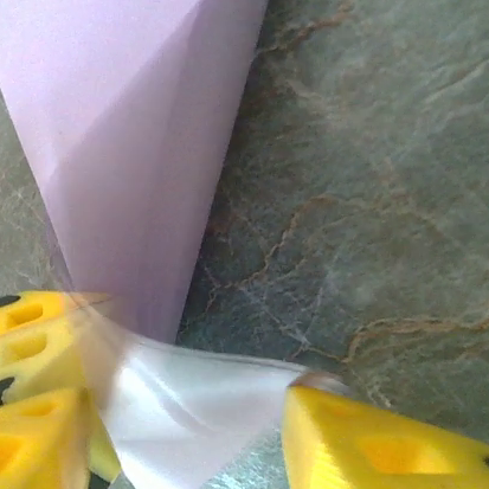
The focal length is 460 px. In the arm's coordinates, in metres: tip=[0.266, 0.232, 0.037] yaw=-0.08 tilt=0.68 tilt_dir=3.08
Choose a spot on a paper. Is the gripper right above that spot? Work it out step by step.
Paper: at (120, 55)
Going straight down, the gripper lands at: (236, 363)
Offset right in the picture ≈ -0.033 m
Offset up in the picture ≈ 0.064 m
Picture right, in the arm's axes = (cos(yaw), sin(yaw)) = (cos(-0.08), sin(-0.08)) = (0.997, -0.080)
Picture up, in the arm's axes = (-sin(yaw), cos(yaw)) = (0.080, 0.997)
Move = offset right * picture right + offset up * picture up = -0.033 * (0.997, -0.080) + 0.064 * (0.080, 0.997) = (-0.028, 0.066) m
Target = tip + move = (0.266, 0.232) + (-0.028, 0.066) = (0.238, 0.298) m
Distance to move = sqrt((-0.028)^2 + 0.066^2) = 0.072 m
Lined up (within 0.02 m)? 0.072 >= 0.02, so no
